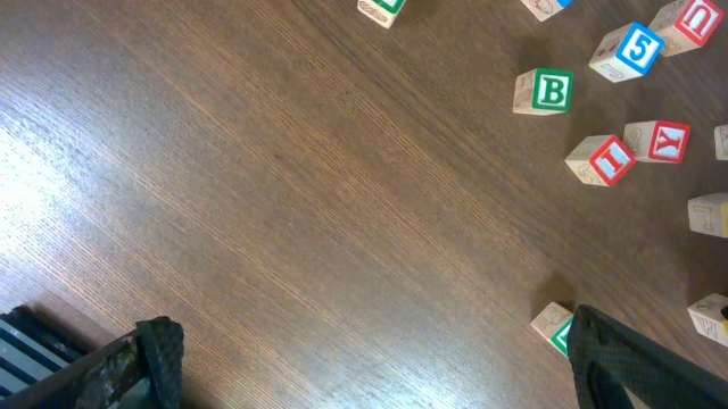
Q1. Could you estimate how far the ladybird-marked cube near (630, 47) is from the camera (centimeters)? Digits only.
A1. 27.8

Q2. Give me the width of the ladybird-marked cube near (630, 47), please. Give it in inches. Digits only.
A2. 1.7

